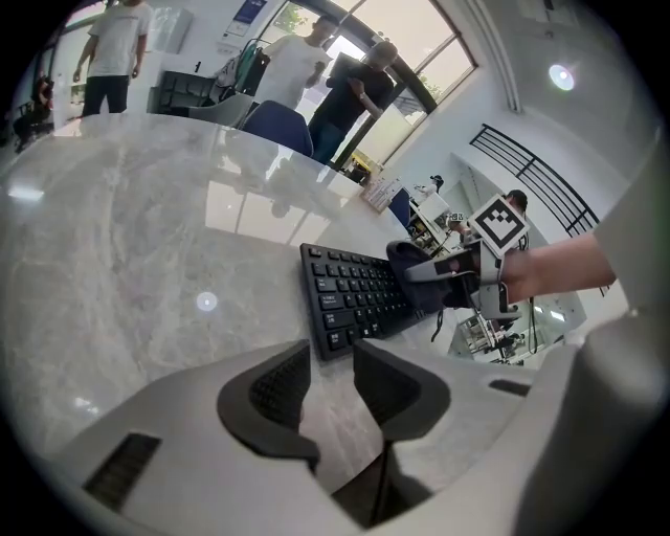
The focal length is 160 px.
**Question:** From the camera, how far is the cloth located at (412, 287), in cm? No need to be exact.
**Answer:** 24 centimeters

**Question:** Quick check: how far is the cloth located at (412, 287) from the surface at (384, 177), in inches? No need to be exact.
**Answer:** 17 inches

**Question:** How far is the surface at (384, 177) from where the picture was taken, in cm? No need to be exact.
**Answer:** 50 centimeters

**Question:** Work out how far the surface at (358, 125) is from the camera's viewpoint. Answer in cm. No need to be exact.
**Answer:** 265 centimeters

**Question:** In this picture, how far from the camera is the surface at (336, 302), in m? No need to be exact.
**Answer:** 0.16 meters

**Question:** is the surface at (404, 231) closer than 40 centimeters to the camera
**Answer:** No

